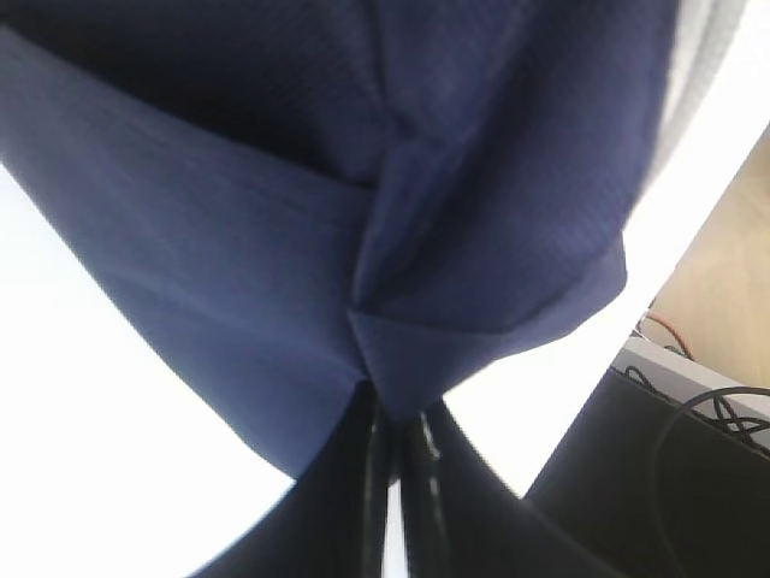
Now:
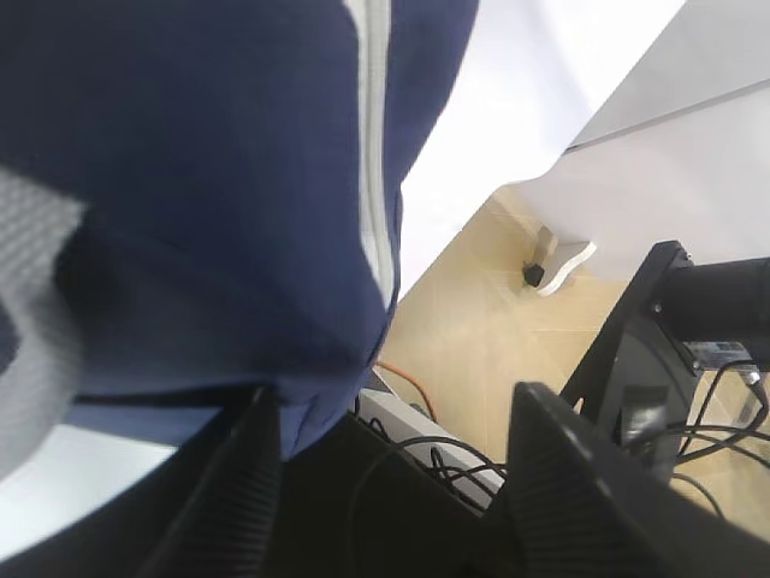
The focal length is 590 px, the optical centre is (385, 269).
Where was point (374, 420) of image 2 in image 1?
[631, 369]
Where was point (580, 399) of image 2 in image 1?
out of view
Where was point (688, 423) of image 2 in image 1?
out of view
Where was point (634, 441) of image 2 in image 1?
out of view
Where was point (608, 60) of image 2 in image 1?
out of view
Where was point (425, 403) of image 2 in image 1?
[679, 344]
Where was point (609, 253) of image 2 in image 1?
out of view
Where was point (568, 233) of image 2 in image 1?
out of view
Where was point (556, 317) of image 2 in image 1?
out of view
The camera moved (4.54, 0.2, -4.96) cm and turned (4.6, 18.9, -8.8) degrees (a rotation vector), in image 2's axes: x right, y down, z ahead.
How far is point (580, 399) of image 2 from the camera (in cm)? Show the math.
Same point in image 1: out of view, so can't triangulate
Estimated depth ≈ 56.4 cm
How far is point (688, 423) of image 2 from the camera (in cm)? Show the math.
Same point in image 1: out of view, so can't triangulate
Estimated depth ≈ 58.5 cm
